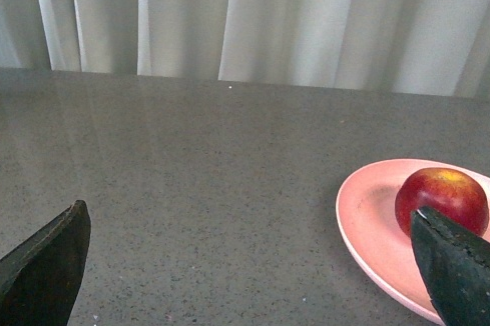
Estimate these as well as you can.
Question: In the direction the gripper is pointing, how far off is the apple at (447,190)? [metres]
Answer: 0.216 m from the fingertips.

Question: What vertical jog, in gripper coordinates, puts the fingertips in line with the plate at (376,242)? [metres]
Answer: It's 0.229 m down in the gripper's frame.

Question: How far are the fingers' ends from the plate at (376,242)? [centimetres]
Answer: That's about 35.4 cm.

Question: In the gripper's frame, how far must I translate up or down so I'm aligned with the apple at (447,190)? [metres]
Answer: Shift 0.161 m down.

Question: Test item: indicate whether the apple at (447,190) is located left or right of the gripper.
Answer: For the apple at (447,190), it's right.

